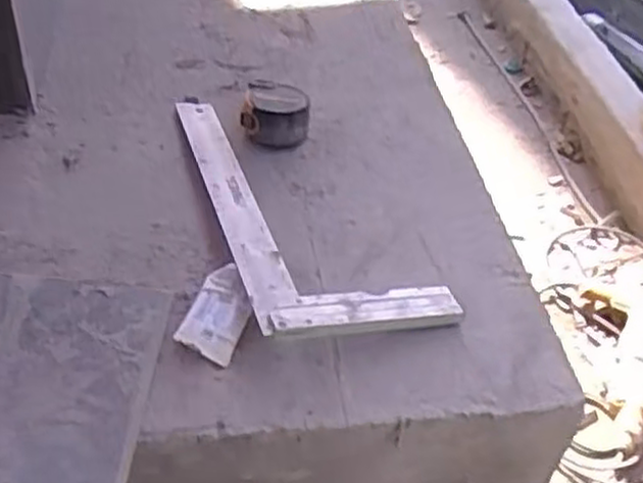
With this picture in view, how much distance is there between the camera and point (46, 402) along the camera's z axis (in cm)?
51.3

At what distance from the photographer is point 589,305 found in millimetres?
1640

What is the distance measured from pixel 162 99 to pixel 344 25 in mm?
258

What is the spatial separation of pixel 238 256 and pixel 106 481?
21.8 cm

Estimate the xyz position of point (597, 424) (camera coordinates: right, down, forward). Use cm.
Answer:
(49.9, 33.1, 141.7)

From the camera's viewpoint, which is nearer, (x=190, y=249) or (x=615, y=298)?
(x=190, y=249)

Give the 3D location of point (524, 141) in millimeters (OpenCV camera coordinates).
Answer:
(541, -267, 2100)

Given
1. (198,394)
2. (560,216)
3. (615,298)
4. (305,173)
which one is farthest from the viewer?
(560,216)

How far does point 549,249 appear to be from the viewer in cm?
179.5

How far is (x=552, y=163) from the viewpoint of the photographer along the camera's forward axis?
202.6cm

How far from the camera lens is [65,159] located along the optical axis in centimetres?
74.1

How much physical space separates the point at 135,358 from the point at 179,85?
41.8 cm

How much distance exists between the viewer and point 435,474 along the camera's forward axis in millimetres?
604

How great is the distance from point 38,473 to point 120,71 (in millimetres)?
525

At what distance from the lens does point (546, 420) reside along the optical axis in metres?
0.585

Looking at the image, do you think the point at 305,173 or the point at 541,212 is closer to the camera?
the point at 305,173

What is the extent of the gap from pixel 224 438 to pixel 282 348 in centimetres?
8.4

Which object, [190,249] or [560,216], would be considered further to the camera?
[560,216]

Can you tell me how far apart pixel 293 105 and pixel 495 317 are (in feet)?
0.959

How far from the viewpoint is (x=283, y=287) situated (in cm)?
60.9

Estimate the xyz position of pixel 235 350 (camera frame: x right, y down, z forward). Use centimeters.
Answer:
(-6.5, 8.3, 58.5)

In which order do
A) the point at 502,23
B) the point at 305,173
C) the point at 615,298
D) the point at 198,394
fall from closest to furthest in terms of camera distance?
the point at 198,394
the point at 305,173
the point at 615,298
the point at 502,23

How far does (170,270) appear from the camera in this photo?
65.2 cm
